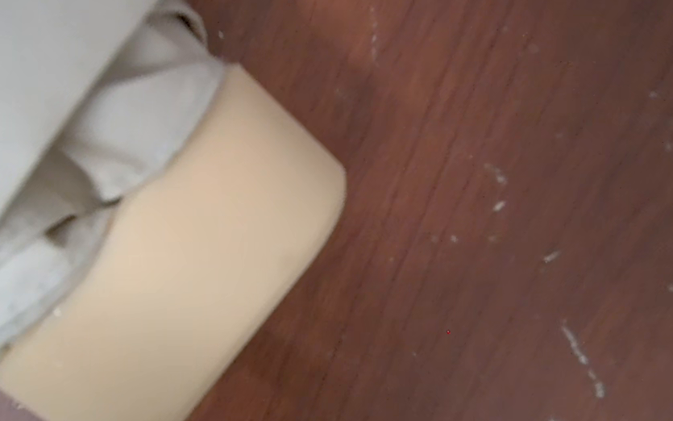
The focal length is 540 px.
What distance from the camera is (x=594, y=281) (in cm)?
11.7

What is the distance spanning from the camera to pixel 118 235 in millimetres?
62

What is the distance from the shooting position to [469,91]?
0.105 meters

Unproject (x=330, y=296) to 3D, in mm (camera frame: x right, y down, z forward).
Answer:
(-2, 16, 104)

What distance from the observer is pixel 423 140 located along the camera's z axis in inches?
4.09

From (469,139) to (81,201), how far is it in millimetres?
72

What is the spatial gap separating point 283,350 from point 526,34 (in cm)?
6.9

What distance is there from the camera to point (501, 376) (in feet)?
0.380

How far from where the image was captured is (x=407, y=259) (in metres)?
0.107

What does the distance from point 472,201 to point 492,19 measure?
30mm

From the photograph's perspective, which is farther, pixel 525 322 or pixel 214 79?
pixel 525 322

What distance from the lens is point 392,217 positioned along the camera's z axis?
105mm

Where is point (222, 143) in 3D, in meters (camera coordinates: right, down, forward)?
(-0.015, -0.008, 0.068)

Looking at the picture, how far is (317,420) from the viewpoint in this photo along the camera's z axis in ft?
0.354

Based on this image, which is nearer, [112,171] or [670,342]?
[112,171]

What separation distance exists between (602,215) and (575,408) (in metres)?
0.038

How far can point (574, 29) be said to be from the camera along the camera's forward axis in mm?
107

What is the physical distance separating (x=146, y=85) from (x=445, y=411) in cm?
8.6

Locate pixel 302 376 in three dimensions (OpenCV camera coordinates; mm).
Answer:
(-7, 31, 106)

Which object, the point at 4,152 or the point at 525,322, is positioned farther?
the point at 525,322

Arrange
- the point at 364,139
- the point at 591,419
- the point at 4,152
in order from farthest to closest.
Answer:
the point at 591,419, the point at 364,139, the point at 4,152

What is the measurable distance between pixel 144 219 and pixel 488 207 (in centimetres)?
6.9

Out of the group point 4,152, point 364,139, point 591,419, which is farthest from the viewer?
point 591,419
